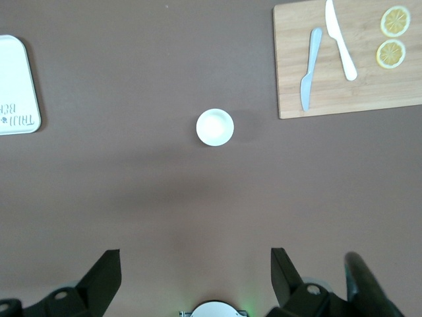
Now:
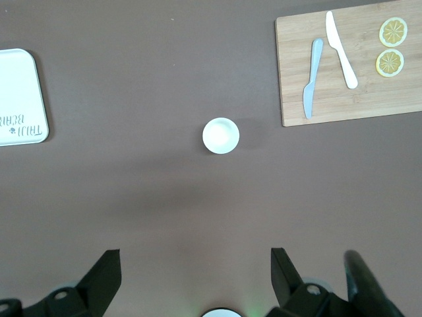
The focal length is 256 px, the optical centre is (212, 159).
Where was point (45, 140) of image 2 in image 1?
[37, 131]
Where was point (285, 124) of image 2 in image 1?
[281, 116]
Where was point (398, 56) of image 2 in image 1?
[399, 47]
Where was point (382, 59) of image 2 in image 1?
[382, 50]
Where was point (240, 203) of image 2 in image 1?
[235, 196]
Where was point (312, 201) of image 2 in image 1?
[308, 195]
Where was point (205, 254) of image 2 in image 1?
[199, 247]
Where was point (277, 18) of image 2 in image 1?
[275, 6]
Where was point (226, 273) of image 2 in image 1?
[220, 266]
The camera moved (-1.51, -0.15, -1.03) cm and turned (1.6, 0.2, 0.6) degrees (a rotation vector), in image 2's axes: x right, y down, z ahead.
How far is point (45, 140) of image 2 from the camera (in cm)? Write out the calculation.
In image 1: (37, 131)
Lens distortion: small
Corrected for the turn = (37, 131) rotated by (-1.6, -0.2, -0.6) degrees = (36, 140)
Shift in x = 36 - 45 = -9 px, too small to triangulate
Estimated depth ≈ 63.7 cm
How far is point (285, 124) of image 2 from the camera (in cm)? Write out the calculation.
In image 1: (281, 116)
Lens distortion: small
Corrected for the turn = (281, 116) rotated by (-1.6, -0.2, -0.6) degrees = (279, 123)
Shift in x = 279 - 285 = -6 px, too small to triangulate
Estimated depth ≈ 59.7 cm
